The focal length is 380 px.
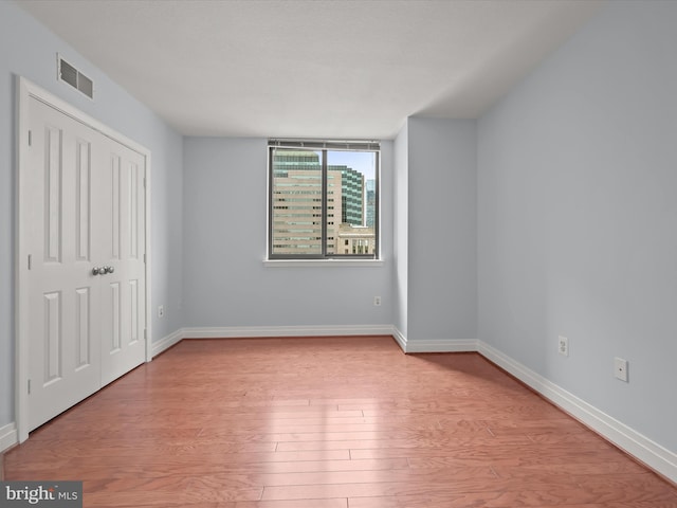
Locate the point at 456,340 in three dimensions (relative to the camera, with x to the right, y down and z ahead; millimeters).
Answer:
(1236, 904, 4031)

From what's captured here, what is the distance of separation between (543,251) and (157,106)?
11.9 ft

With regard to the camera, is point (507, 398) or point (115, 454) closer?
point (115, 454)

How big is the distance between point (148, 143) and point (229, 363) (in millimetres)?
2263

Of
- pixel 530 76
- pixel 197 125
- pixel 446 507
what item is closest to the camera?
pixel 446 507

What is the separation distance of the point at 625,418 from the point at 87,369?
341cm

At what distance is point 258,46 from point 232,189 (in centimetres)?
231

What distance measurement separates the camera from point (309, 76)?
9.95ft

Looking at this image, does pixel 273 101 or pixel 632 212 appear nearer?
pixel 632 212

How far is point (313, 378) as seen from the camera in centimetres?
321

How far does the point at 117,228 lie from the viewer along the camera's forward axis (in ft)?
10.5

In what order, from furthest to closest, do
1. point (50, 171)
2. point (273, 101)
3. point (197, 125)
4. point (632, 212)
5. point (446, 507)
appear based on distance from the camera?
point (197, 125) > point (273, 101) > point (50, 171) > point (632, 212) > point (446, 507)

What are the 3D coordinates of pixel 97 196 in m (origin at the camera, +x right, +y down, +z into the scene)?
(-1.80, -0.43, 2.88)

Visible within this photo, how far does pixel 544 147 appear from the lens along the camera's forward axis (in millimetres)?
2809

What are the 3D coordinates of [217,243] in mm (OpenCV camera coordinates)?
(-1470, -122, 4668)

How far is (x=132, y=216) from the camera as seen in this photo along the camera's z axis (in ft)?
11.4

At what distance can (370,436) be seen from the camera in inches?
85.8

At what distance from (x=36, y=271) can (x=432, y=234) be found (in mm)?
3274

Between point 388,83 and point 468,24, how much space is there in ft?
2.91

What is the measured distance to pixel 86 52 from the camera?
8.82 feet

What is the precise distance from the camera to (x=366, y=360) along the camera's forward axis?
3.73 meters

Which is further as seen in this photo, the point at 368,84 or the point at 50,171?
the point at 368,84

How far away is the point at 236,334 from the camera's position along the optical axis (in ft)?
15.3
